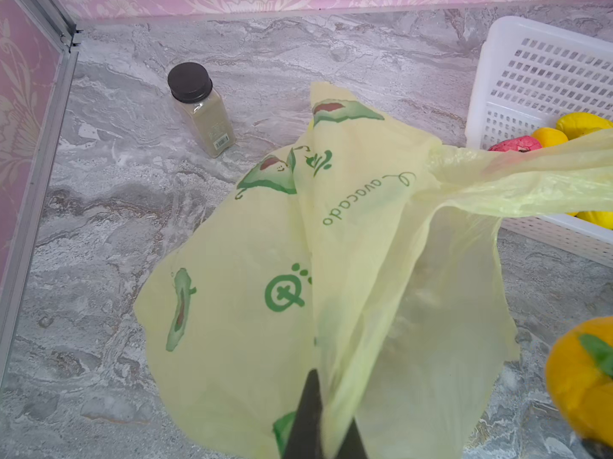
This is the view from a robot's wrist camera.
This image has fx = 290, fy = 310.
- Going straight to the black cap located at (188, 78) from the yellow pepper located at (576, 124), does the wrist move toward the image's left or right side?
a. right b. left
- b
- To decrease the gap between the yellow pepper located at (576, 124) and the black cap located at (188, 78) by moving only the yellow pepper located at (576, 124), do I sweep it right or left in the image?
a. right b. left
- b
